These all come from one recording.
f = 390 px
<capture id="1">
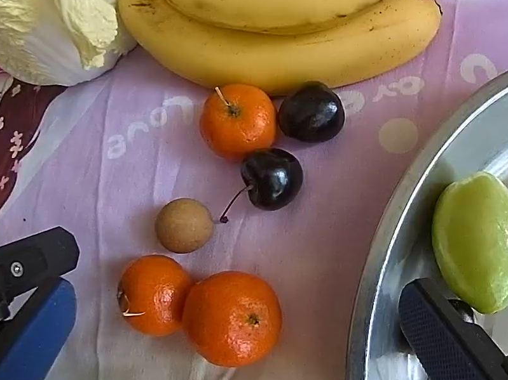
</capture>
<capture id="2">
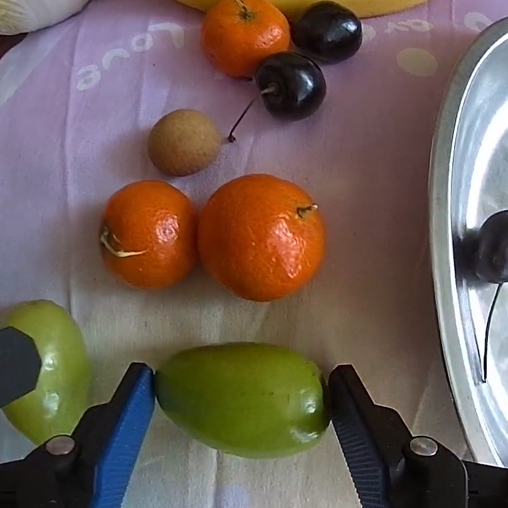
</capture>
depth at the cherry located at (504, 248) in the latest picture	10.9 cm
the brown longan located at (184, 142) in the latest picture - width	2.6 cm
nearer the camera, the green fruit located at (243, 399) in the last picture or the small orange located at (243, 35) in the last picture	the green fruit
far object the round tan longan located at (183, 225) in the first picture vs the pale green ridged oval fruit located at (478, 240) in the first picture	the round tan longan
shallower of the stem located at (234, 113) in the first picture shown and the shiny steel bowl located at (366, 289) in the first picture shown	the shiny steel bowl
